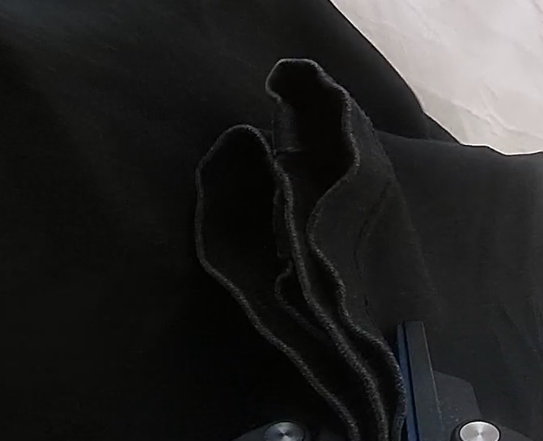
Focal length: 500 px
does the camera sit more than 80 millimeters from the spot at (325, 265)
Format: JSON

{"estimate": true}

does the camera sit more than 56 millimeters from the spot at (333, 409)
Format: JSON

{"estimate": true}

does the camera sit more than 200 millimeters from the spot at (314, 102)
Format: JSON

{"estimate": false}

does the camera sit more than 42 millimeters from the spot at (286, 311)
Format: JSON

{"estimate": true}

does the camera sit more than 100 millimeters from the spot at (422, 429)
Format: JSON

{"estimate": false}

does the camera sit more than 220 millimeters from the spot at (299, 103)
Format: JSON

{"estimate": false}

